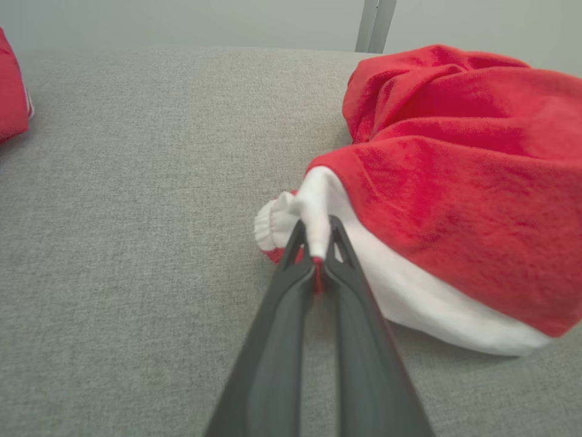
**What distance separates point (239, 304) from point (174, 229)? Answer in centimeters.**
5.9 cm.

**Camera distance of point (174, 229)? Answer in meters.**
0.170 m.

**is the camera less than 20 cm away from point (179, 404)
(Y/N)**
Y.

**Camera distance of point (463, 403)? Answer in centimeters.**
13.4 cm.

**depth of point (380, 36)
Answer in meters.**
0.674 m.

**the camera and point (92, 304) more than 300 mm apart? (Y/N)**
N.

